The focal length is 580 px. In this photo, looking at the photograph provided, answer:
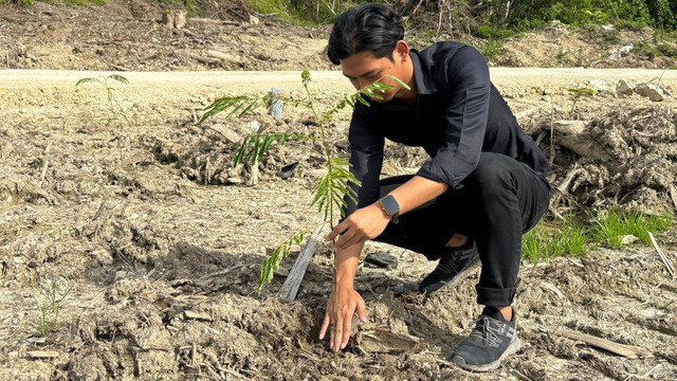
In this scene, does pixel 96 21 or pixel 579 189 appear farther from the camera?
pixel 96 21

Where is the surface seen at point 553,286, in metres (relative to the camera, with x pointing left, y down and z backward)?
(-1.24, 0.55, -3.33)

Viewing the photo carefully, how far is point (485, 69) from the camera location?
8.55 feet

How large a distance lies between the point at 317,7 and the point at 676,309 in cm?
1382

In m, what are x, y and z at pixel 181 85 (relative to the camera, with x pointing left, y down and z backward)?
(2.39, -1.60, -8.84)

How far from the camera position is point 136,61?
1095 centimetres

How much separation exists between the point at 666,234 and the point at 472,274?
163 centimetres

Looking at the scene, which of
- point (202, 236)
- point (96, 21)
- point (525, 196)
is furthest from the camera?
point (96, 21)

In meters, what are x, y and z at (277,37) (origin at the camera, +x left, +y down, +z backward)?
(1.40, -3.51, -13.32)

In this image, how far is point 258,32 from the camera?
13438 millimetres

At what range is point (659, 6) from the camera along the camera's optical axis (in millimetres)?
15117

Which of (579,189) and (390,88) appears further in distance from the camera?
(579,189)

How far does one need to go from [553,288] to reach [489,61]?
9894mm

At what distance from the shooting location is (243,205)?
493 centimetres

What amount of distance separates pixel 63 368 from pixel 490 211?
202 centimetres

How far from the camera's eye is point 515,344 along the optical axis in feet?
8.79

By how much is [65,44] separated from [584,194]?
32.6 feet

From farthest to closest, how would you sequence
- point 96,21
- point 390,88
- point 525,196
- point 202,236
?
1. point 96,21
2. point 202,236
3. point 525,196
4. point 390,88

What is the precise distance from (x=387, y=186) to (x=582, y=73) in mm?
8449

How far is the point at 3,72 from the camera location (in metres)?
9.24

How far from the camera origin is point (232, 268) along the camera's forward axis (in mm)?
3611

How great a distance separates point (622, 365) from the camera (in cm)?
263
